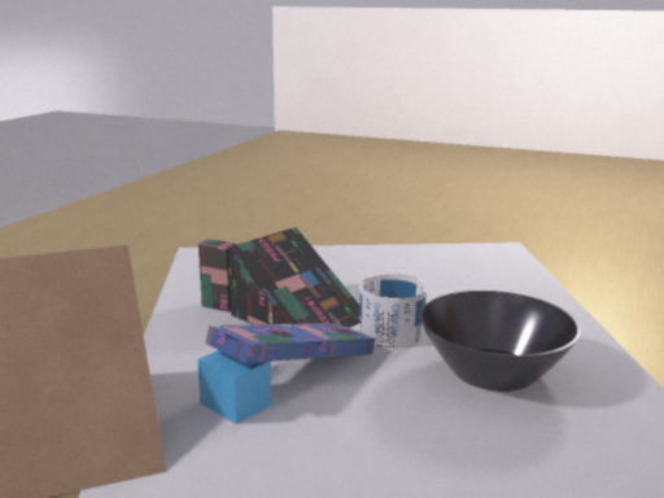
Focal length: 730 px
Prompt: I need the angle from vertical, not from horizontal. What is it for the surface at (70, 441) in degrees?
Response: roughly 51°

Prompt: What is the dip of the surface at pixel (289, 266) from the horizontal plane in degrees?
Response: roughly 35°

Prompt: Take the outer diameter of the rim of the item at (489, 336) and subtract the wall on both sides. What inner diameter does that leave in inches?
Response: roughly 4.6 inches

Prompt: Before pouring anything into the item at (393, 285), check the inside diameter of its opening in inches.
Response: roughly 2.2 inches

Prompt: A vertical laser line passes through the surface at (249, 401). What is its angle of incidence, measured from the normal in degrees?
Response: roughly 90°

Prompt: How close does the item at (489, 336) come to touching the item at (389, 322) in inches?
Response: roughly 0.4 inches

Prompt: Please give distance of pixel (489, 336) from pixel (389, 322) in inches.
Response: roughly 3.4 inches

